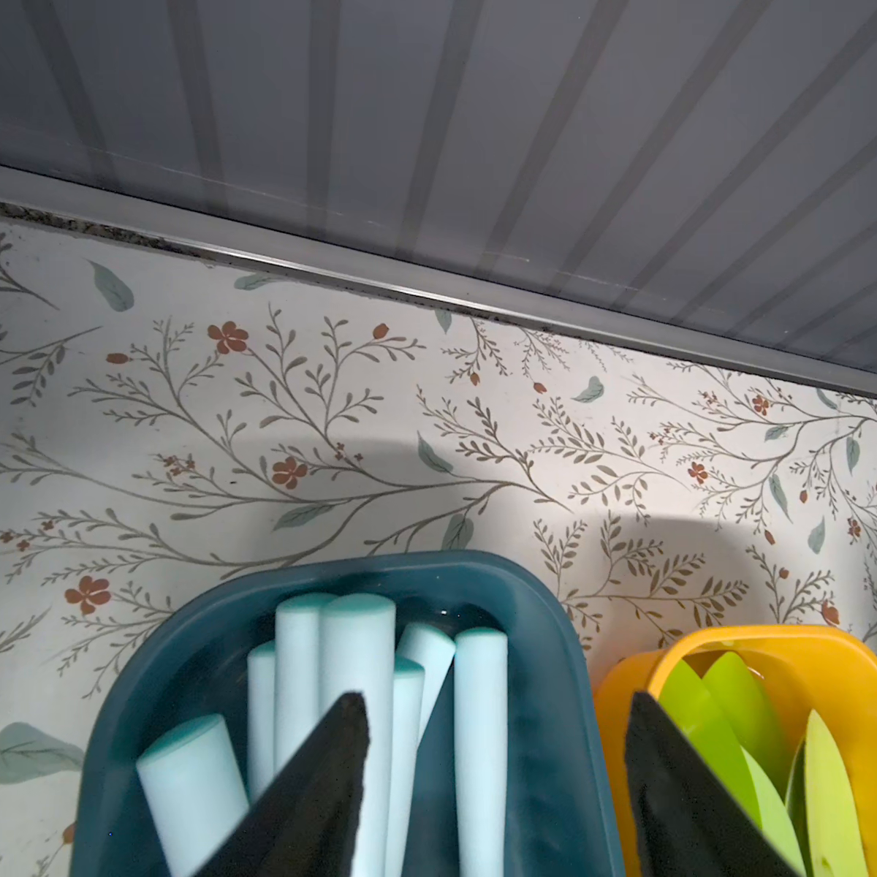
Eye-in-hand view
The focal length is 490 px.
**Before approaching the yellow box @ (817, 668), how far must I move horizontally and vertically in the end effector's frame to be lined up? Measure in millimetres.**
right 176mm and down 137mm

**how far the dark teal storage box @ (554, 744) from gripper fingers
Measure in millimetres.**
about 131mm

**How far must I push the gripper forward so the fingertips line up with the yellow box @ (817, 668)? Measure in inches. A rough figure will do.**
about 5in

